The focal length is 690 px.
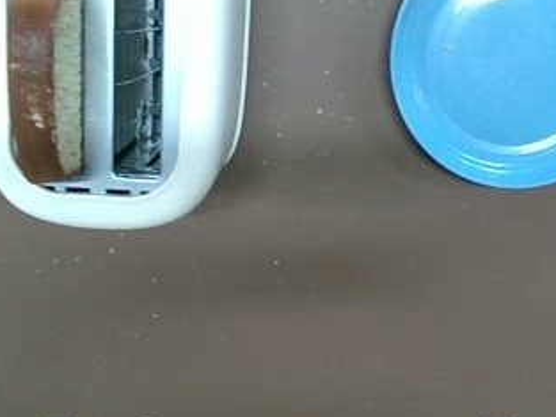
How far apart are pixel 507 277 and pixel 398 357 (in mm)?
114

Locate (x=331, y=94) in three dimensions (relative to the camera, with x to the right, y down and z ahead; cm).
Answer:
(4.2, -8.8, 52.7)

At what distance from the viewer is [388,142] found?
0.536 m

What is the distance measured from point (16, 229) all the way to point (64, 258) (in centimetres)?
4.3

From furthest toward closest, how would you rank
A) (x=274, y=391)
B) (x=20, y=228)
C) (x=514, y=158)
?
(x=274, y=391), (x=20, y=228), (x=514, y=158)

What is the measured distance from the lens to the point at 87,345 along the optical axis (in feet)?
1.921

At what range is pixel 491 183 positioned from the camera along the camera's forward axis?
519 mm

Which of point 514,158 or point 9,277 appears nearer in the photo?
point 514,158

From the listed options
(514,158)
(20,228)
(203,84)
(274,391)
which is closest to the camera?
(203,84)

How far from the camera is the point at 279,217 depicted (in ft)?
1.816

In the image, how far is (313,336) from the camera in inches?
22.87

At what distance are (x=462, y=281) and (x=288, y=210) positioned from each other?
0.516 ft

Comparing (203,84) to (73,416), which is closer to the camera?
(203,84)

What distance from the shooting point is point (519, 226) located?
55.3cm

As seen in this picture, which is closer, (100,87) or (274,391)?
(100,87)

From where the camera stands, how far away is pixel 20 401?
60.0 cm

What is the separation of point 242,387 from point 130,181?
27.2 cm

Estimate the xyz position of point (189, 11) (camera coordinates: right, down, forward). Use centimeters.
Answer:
(-4.6, -10.2, 35.7)

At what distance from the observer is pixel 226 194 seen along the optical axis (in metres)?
0.549

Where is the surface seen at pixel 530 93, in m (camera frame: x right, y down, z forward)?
(0.195, -0.089, 0.515)

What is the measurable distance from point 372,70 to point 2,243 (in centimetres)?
32.2

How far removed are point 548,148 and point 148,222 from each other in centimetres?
31.7

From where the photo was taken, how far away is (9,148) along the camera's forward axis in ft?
1.240
